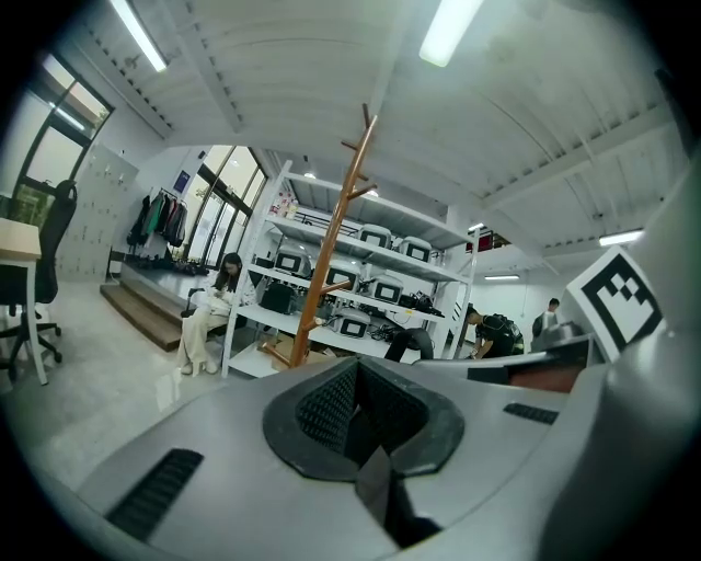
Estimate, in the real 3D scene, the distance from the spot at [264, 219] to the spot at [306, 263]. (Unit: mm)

Roughly 499 millimetres.

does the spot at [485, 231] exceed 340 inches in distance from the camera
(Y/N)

N

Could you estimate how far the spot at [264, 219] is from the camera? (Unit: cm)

The spot at [264, 219] sits about 116.5 centimetres away.

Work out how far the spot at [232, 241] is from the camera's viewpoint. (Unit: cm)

537.6 centimetres from the camera.

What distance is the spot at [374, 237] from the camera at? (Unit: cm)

The depth is 140.1 centimetres.

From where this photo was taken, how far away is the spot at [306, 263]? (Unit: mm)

About 1411 millimetres.

